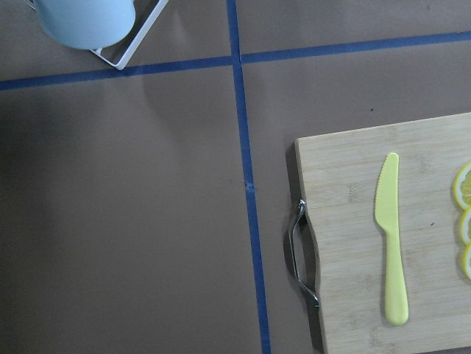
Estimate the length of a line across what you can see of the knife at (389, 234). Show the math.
Actual size ≈ 17.2 cm
Endpoints: (384, 159), (395, 324)
Size in pixels = sqrt((395 - 384)^2 + (324 - 159)^2) = 165 px
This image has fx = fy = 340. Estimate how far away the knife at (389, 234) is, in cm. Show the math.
Depth = focal length * actual size / size in pixels = 340 * 17.2 / 165 = 35.4 cm
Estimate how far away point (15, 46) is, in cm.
36.6
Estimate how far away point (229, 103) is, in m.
0.364
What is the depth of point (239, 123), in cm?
36.4
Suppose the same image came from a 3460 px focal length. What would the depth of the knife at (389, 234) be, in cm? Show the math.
Depth = focal length * actual size / size in pixels = 3460 * 17.2 / 165 = 360.7 cm
